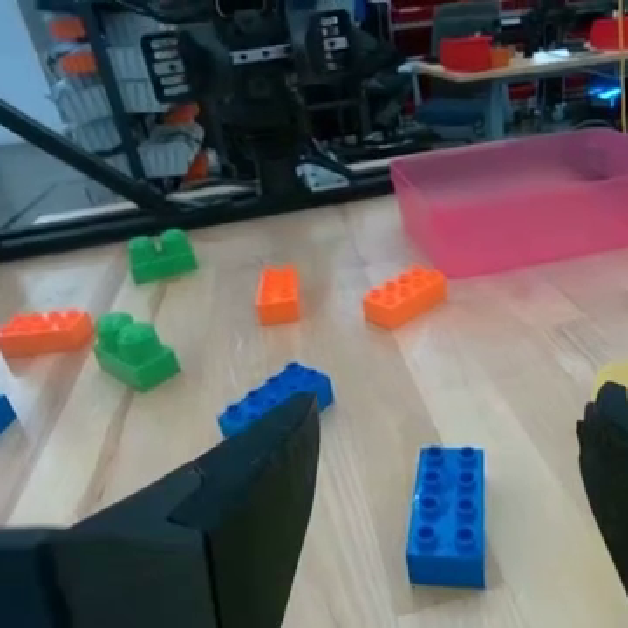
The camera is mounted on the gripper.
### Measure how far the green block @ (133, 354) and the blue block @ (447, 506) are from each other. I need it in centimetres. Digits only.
24

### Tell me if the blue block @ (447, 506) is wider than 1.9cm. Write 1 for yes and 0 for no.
1

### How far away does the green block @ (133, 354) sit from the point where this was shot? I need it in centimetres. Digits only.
37

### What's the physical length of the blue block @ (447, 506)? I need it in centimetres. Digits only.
6

